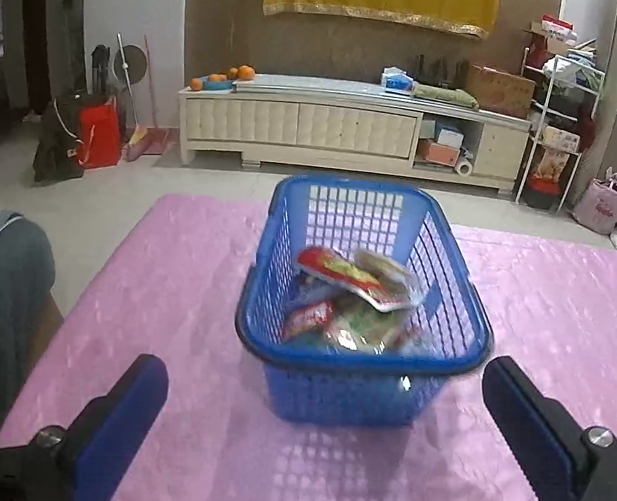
Question: the depth at the pink tablecloth at 257,477? A rough figure will do.
Answer: 258 mm

Question: Hey, which is nearer the camera, the whole blue basket at 366,374 or the cream cabinet at 329,132?
Answer: the whole blue basket

Question: Pixel 332,42 further away than pixel 307,215? (yes/no)
Answer: yes

Question: How far does the camera sit from pixel 147,51? A rough figure will do.
Answer: 1706 mm

Question: Find the distance between pixel 470,362 and the camera. A rough figure will do.
Answer: 215 mm

Question: How far is the cream cabinet at 329,132 located from the pink tablecloth at 257,477? A rough figure will do.
Answer: 1569 mm

